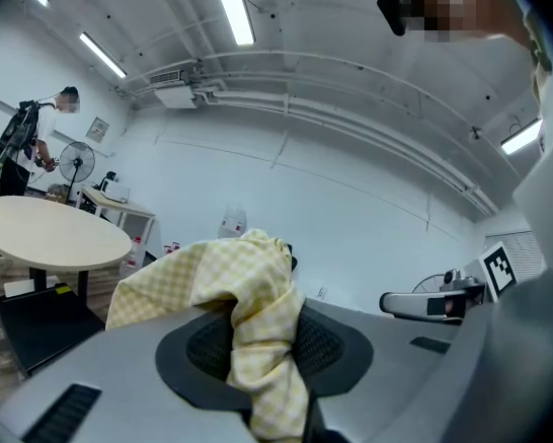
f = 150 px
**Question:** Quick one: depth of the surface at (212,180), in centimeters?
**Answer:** 247.9 cm, roughly.

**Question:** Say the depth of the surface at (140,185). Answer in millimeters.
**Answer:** It's 2615 mm away.

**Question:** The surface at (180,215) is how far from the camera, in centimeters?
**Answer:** 241.4 cm.

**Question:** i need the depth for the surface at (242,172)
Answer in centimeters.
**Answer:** The surface at (242,172) sits about 246.9 cm away.

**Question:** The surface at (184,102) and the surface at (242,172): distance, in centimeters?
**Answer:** The distance is about 217.6 cm.

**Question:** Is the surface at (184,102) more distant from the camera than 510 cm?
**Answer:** nope

